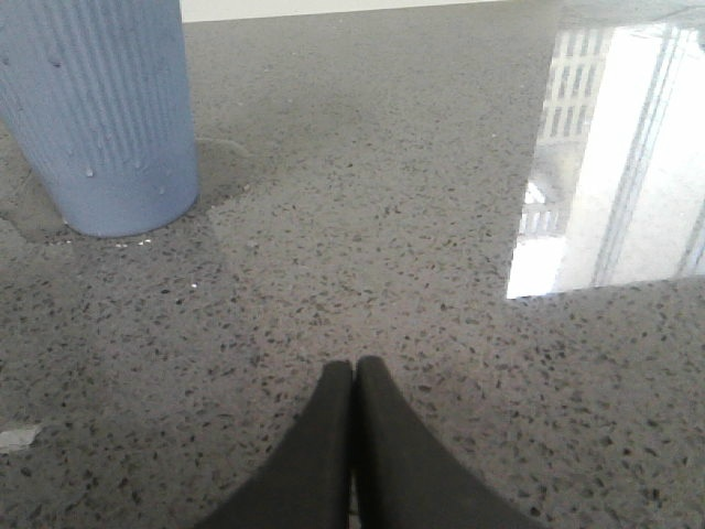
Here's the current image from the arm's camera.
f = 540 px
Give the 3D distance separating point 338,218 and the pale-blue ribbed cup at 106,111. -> About 3.8 inches, straight-line.
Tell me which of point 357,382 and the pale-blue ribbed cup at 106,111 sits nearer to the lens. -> That's point 357,382.
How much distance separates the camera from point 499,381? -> Looks like 6.3 inches.
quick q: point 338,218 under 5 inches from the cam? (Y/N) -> N
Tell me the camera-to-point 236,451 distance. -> 5.6 inches from the camera.
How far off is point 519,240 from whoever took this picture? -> Around 8.5 inches.
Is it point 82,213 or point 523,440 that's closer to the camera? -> Point 523,440, it seems.
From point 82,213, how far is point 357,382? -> approx 6.4 inches
